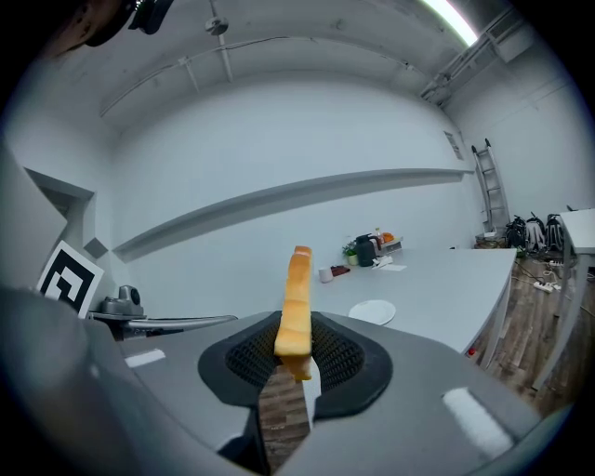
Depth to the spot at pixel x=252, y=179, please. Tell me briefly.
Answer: The spot at pixel x=252, y=179 has a depth from the camera of 95.0 cm.
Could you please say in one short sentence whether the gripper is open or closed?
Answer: The gripper is closed around an item.
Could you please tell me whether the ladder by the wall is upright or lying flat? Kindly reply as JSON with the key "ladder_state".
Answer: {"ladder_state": "upright"}
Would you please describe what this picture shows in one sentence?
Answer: A wide-angle view from a gripper shows a golden-brown, bread-like piece in front of a white table with a plate and small items on it, in a white-walled room with a ladder and a wooden floor.
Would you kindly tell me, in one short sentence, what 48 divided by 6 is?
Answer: 48 divided by 6 is 8.
